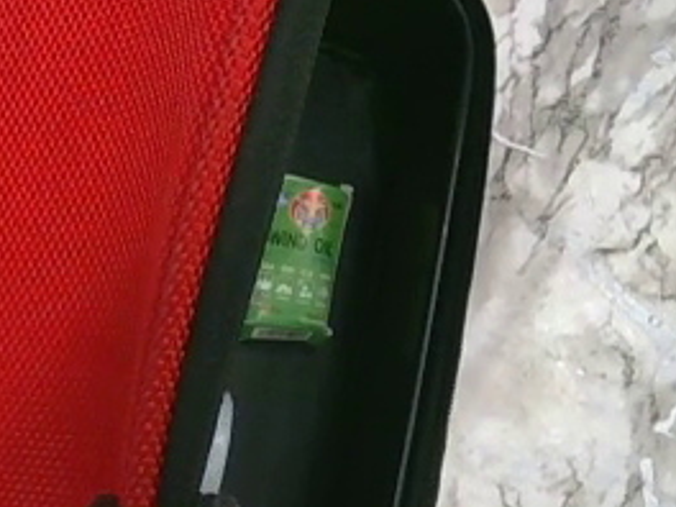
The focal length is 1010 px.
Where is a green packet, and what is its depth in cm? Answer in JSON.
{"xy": [293, 290], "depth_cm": 37.2}
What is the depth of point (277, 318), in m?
0.372
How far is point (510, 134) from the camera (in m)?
0.420
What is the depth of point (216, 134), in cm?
14.2
